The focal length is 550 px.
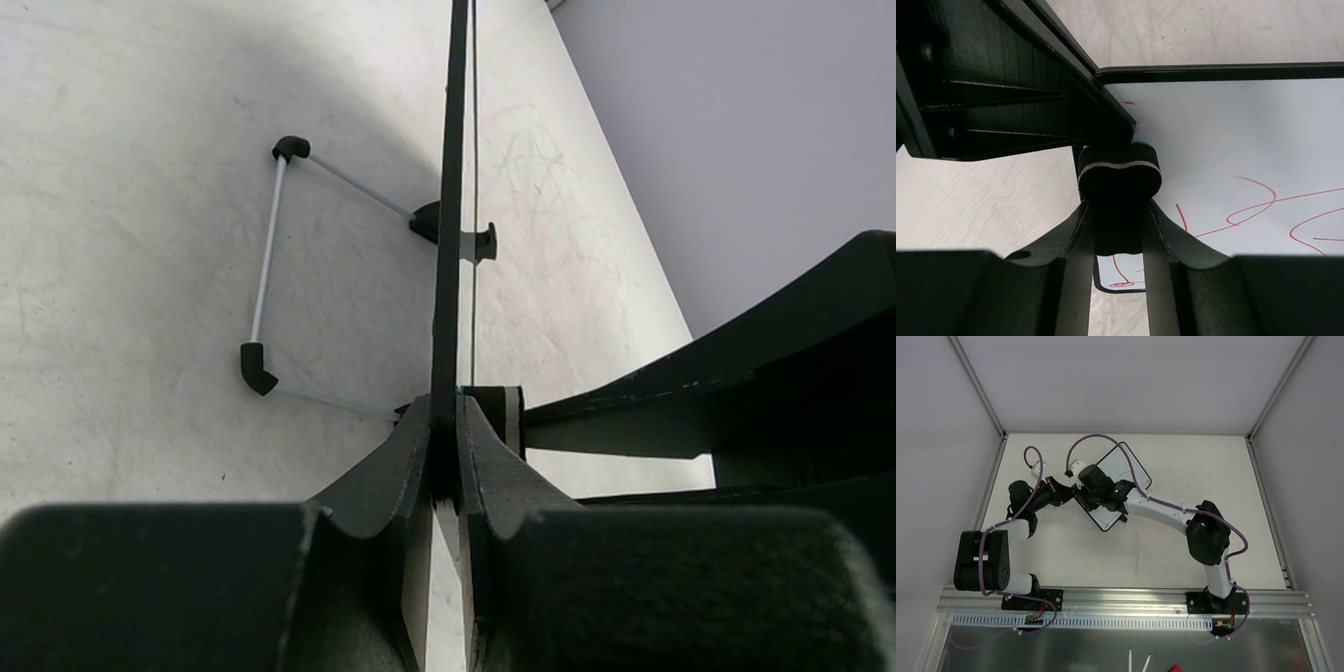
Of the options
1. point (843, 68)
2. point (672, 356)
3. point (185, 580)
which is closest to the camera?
point (185, 580)

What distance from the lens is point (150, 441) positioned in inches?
8.68

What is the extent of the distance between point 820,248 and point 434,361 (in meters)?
0.791

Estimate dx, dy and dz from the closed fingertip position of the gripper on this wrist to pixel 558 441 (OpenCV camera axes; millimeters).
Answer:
(37, 15, 32)

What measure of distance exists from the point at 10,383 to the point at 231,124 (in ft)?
0.581

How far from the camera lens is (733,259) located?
2.587 feet

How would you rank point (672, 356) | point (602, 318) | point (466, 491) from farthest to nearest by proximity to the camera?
point (602, 318), point (672, 356), point (466, 491)

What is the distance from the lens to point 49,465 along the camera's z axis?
0.636 feet

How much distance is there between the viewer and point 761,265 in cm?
77.1

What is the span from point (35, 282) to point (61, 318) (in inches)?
0.64

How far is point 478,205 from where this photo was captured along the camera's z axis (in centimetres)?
46.7

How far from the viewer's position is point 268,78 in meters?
0.333

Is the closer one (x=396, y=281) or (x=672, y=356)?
(x=672, y=356)

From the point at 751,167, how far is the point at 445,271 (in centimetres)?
76.9

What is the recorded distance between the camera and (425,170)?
0.426 m

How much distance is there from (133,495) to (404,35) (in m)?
0.421

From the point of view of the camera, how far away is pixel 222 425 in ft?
0.801

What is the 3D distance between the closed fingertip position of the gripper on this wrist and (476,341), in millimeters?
255

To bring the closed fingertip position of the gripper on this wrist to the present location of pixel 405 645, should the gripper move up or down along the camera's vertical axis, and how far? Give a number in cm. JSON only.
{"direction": "down", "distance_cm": 2.1}

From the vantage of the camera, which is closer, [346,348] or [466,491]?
[466,491]

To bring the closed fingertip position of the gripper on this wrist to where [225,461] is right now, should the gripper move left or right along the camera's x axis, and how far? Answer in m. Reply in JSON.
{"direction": "left", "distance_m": 0.097}

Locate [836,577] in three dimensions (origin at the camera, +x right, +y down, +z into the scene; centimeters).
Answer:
(2.2, 1.3, 3.1)

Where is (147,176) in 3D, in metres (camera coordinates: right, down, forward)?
(-0.143, -0.079, 0.256)

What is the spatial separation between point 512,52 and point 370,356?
48.1 cm

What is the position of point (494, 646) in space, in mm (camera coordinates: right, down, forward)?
(5, 34, 61)

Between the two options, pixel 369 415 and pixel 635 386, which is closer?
pixel 635 386

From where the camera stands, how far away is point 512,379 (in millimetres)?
421
